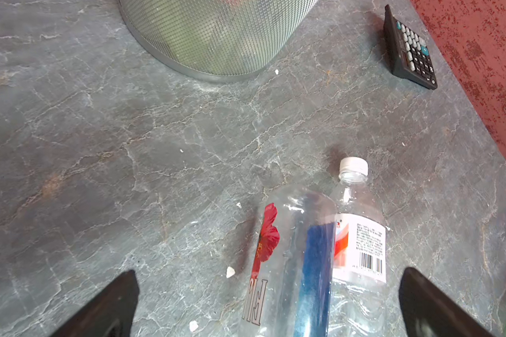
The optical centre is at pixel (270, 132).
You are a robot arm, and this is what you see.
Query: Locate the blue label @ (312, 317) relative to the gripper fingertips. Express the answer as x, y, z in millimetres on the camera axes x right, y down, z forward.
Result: 35, 86, 117
